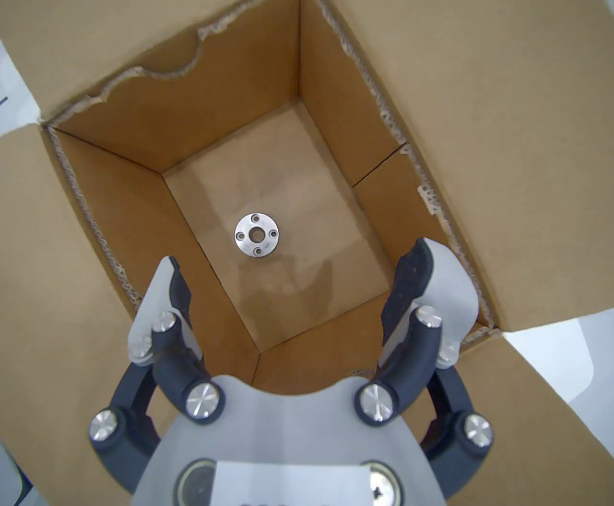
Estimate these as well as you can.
The flange at (256, 235) sits 30.0 cm from the camera.
The estimated depth of the box at (120, 192) from the camera is 21.1 cm.
The camera sees the spot at pixel (343, 53) at a depth of 15.7 cm.
Seen from the camera, the spot at pixel (210, 450) lies at a depth of 4.9 cm.
The camera's distance to the spot at pixel (332, 11) comes out to 14.8 cm.
Measured from the camera, the spot at pixel (498, 212) is 13.4 cm away.
The segment joining the box at (120, 192) and the flange at (256, 235) has a length of 14.8 cm.
